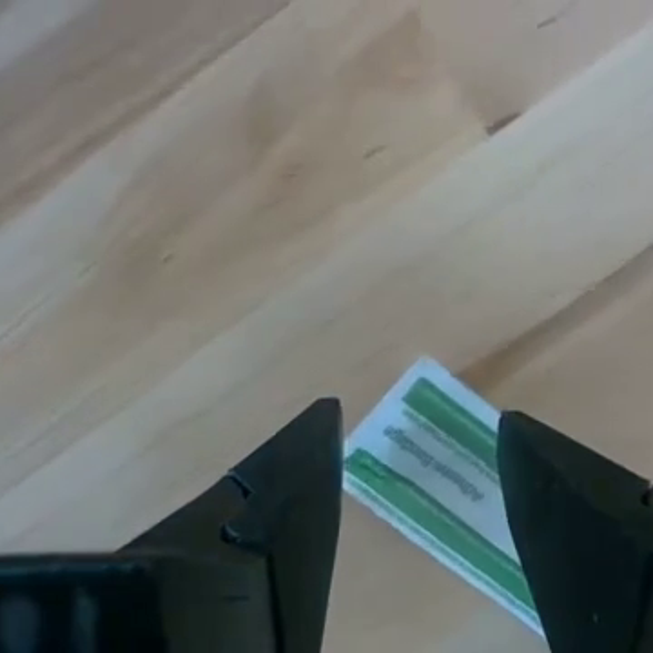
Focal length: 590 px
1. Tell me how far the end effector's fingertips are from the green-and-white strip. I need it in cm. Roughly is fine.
The fingertips are 3 cm from the green-and-white strip.
